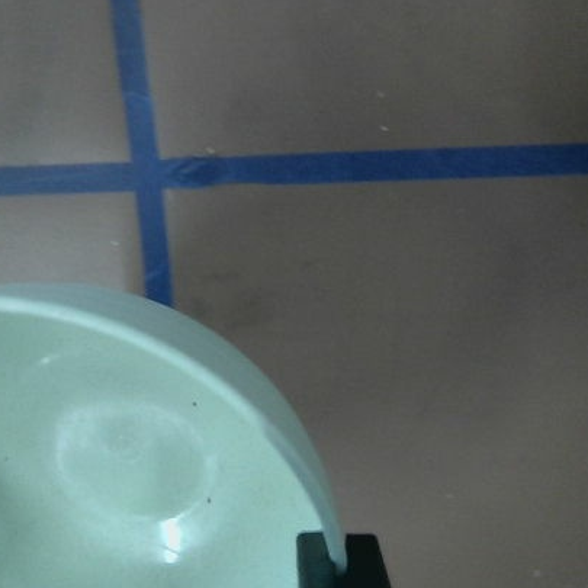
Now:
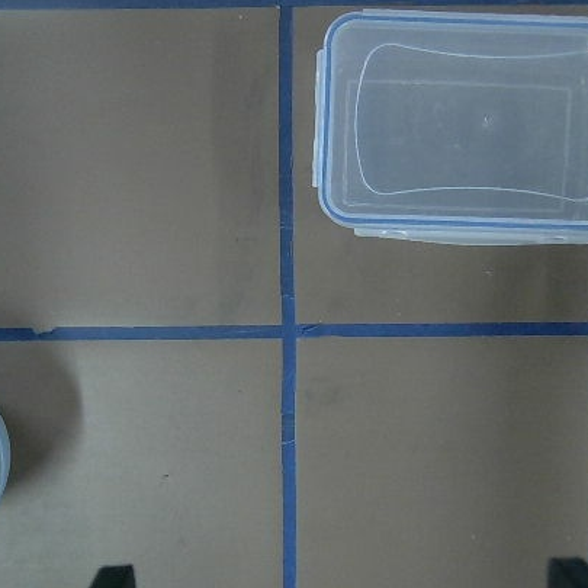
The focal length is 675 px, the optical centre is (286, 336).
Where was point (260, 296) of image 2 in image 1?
[79, 100]
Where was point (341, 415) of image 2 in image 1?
[267, 349]
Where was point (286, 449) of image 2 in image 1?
hidden
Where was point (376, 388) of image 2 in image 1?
[336, 293]
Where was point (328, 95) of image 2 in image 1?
out of view
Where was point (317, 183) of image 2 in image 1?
out of view
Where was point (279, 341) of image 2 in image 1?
[128, 198]
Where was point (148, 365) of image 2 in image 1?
out of view
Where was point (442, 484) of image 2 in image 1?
[471, 479]
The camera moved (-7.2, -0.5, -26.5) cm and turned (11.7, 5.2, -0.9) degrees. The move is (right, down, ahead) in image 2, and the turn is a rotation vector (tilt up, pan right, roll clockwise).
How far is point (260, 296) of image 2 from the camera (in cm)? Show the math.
In image 1: (79, 100)
Lens distortion: small
Corrected for the turn = (79, 100) rotated by (-11.7, -5.2, 0.9) degrees = (25, 238)
Parallax in x = 25 - 260 = -235 px
Pixels from centre = 25 - 286 = -261 px
Depth = (focal length × move right - pixels from centre × move ahead) / parallax = (675 × (-7.2) - (-261) × (-26.5)) / (-235) = (-4860 - 6916.5) / (-235) = -11776.5 / (-235) = 50.1 cm
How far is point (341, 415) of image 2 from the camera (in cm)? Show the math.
In image 1: (267, 349)
Lens distortion: small
Corrected for the turn = (267, 349) rotated by (-11.7, -5.2, 0.9) degrees = (203, 489)
Parallax in x = 203 - 341 = -138 px
Pixels from centre = 203 - 286 = -83 px
Depth = (focal length × move right - pixels from centre × move ahead) / parallax = (675 × (-7.2) - (-83) × (-26.5)) / (-138) = (-4860 - 2199.5) / (-138) = -7059.5 / (-138) = 51.2 cm
